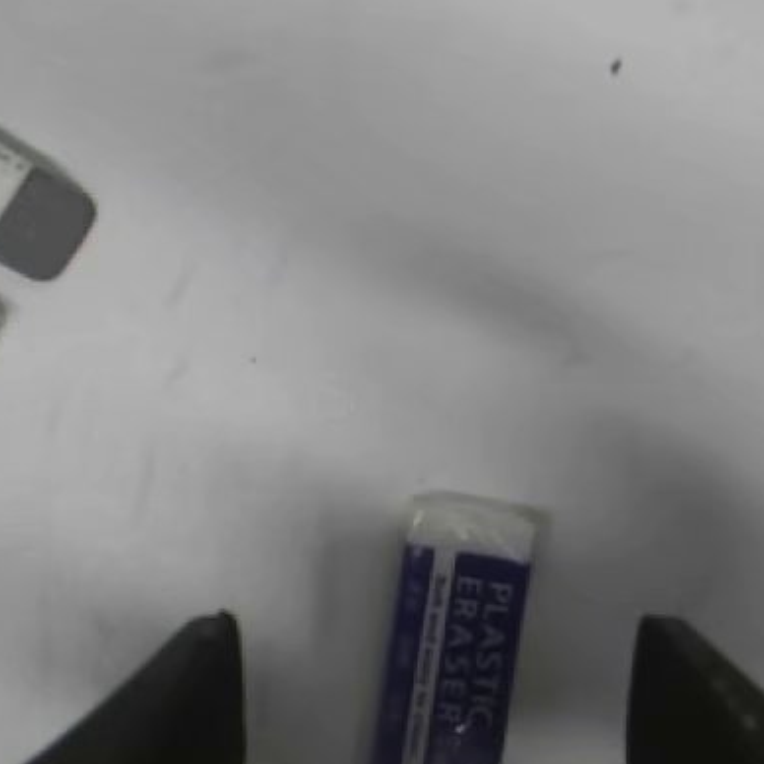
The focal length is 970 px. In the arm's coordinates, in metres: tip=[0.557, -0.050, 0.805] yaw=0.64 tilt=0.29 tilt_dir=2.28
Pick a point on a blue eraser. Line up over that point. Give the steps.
Blue eraser: at (453, 666)
Where the gripper would land: (436, 654)
Error right in the image ≈ 0.002 m
Error up in the image ≈ -0.002 m
Image right, in the arm's axes = (cos(yaw), sin(yaw)) = (cos(0.64), sin(0.64)) = (0.802, 0.597)
Image up, in the arm's axes = (-sin(yaw), cos(yaw)) = (-0.597, 0.802)
Move = error right * image right + error up * image up = 0.002 * (0.802, 0.597) + (-0.002) * (-0.597, 0.802) = (0.003, 0.000) m
Goal = tip + move = (0.557, -0.050) + (0.003, 0.000) = (0.560, -0.050) m
Distance to move = sqrt(0.003^2 + 0.000^2) = 0.003 m
Lined up already (within 0.02 m)? 0.003 < 0.02, so yes
